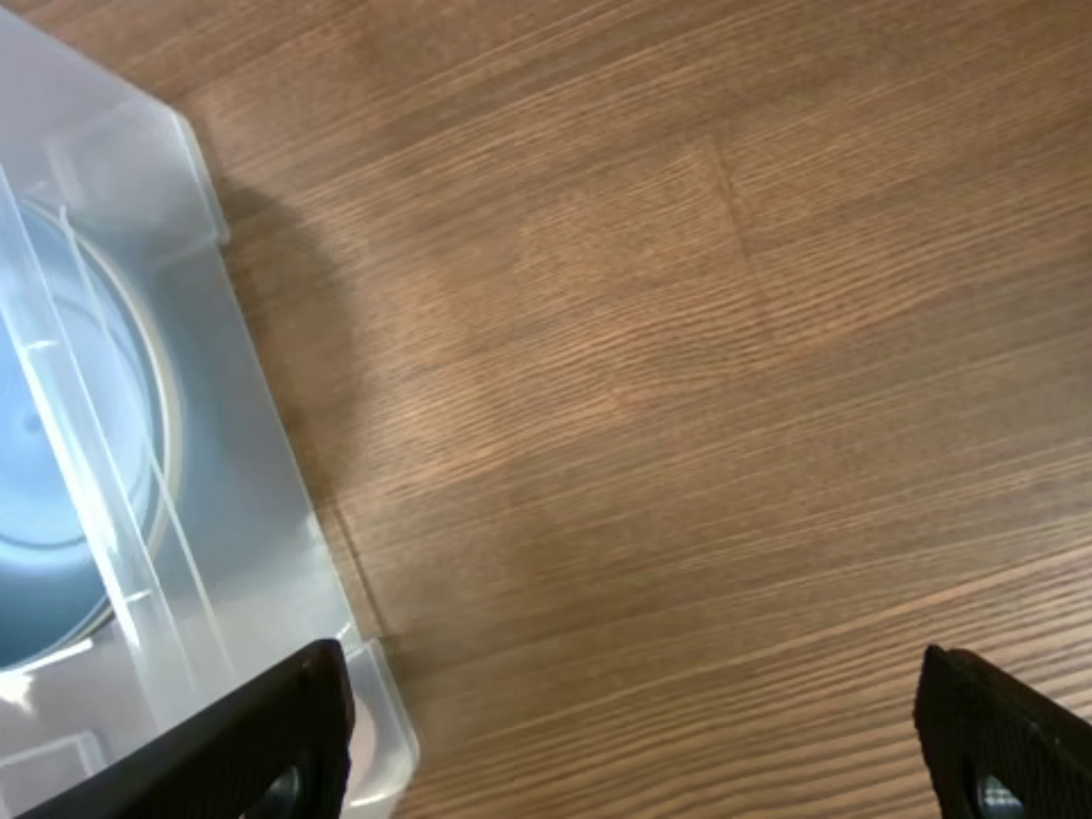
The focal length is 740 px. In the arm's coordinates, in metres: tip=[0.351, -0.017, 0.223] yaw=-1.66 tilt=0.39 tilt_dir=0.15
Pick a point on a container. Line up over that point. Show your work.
Container: at (71, 167)
Going straight down, the gripper lands at: (706, 457)
Gap right in the image ~ -0.230 m
Gap up in the image ~ 0.111 m
Image right, in the arm's axes = (cos(yaw), sin(yaw)) = (cos(-1.66), sin(-1.66)) = (-0.089, -0.996)
Image up, in the arm's axes = (-sin(yaw), cos(yaw)) = (0.996, -0.089)
Move = gap right * image right + gap up * image up = -0.230 * (-0.089, -0.996) + 0.111 * (0.996, -0.089) = (0.131, 0.219) m
Goal = tip + move = (0.351, -0.017) + (0.131, 0.219) = (0.482, 0.202) m
Length of the move = sqrt(0.131**2 + 0.219**2) = 0.255 m
Lined up before moving (within 0.02 m)? 0.255 >= 0.02, so no
